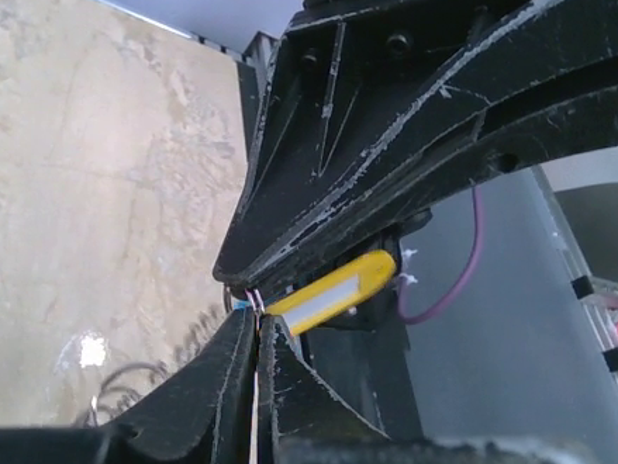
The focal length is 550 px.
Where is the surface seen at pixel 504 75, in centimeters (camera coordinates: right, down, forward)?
(4.6, -3.7, 13.0)

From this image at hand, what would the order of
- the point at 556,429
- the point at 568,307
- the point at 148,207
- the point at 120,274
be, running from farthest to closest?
the point at 568,307 > the point at 556,429 > the point at 148,207 > the point at 120,274

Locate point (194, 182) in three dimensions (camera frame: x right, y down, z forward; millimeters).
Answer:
(-106, -46, 508)

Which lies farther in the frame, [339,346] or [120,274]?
[339,346]

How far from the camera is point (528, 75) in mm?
131

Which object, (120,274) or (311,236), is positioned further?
(120,274)

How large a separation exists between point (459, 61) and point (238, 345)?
0.08 metres

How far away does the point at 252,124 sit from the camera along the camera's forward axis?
0.60 m

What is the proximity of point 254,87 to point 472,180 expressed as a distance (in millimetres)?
525

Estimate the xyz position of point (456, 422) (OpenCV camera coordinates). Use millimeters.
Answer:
(142, 184, 532)

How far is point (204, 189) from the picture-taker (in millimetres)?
511

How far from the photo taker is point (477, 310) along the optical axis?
2.139ft

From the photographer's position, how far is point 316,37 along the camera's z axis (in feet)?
0.53

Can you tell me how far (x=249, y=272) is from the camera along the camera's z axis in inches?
5.59

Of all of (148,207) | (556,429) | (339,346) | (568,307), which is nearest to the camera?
(148,207)

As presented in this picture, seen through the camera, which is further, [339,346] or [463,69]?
[339,346]

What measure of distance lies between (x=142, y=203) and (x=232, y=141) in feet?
0.47

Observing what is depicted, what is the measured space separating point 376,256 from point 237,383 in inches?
3.13

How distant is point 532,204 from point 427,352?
452 millimetres

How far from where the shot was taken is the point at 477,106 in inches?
5.34

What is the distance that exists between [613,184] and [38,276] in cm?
145.0

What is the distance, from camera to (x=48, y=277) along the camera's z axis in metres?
0.38

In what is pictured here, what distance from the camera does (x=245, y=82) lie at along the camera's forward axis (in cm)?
63.6
